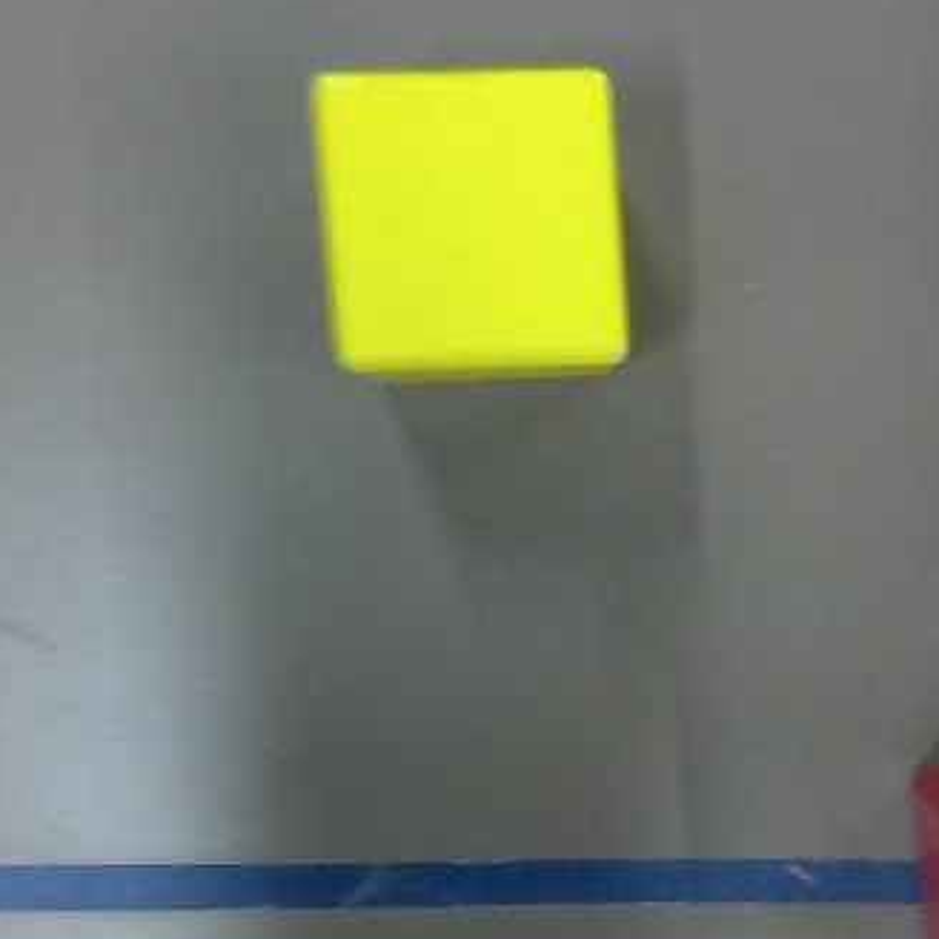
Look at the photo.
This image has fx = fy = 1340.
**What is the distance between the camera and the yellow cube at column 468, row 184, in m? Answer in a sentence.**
The z-distance from the camera to the yellow cube at column 468, row 184 is 0.232 metres.

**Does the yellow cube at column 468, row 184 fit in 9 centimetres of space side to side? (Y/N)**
Y

